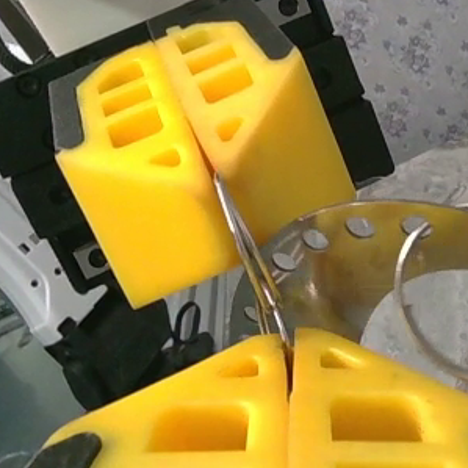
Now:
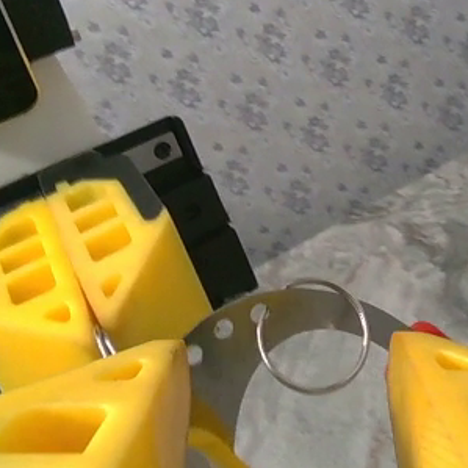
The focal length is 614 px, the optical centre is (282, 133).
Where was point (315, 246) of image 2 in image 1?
[410, 169]
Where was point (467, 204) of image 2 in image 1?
out of view
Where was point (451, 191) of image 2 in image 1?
out of view
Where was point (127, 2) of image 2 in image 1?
out of view
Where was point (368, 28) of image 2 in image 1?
out of view
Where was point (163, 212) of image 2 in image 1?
moved
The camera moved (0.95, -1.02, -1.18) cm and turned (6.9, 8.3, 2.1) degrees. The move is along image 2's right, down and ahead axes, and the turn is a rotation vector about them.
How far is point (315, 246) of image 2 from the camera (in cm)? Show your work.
Match in image 1: (410, 169)
Lens distortion: small
Corrected for the turn = (410, 169) rotated by (-6.9, -8.3, -2.1) degrees = (323, 240)
Shift in x = 323 - 315 = 8 px, too small to triangulate
Estimated depth ≈ 72.8 cm
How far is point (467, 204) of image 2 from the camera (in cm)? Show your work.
Match in image 1: out of view, so can't triangulate
Estimated depth ≈ 66.5 cm
